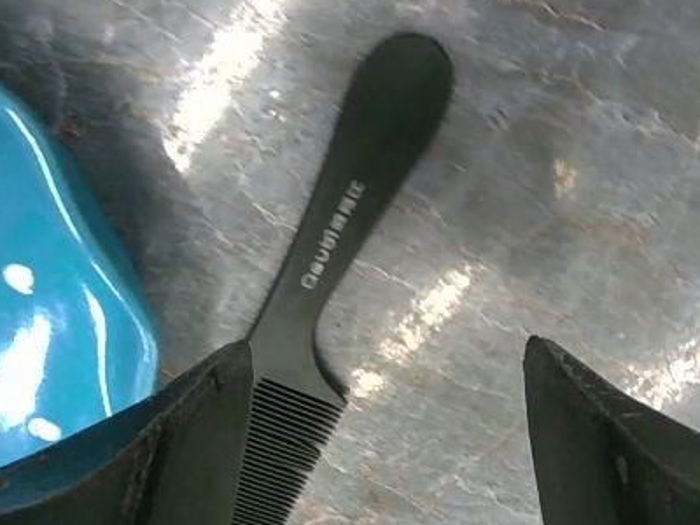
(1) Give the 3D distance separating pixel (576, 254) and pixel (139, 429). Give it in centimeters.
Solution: 11 cm.
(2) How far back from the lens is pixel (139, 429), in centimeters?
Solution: 10 cm.
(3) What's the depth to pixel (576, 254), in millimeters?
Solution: 163 mm.
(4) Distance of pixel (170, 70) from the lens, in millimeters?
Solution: 154 mm.
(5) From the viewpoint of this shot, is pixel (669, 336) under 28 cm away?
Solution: Yes.
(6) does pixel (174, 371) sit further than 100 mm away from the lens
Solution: Yes.
